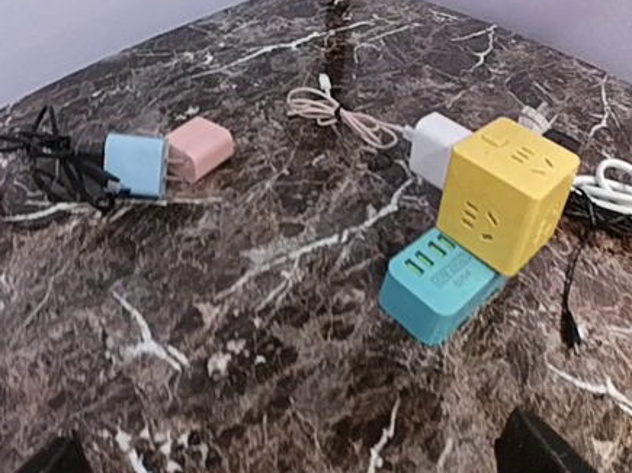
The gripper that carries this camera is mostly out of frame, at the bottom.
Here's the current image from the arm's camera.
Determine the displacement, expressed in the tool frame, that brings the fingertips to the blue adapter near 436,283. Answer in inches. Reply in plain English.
The hand-frame displacement from the fingertips to the blue adapter near 436,283 is 3.7 in right, 2.4 in down and 6.3 in forward.

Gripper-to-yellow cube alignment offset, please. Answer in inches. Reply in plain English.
Move the gripper 4.9 in right and 0.1 in up.

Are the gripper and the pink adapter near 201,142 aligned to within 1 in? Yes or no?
No.

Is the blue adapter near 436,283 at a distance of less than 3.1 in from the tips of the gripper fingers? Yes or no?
No.

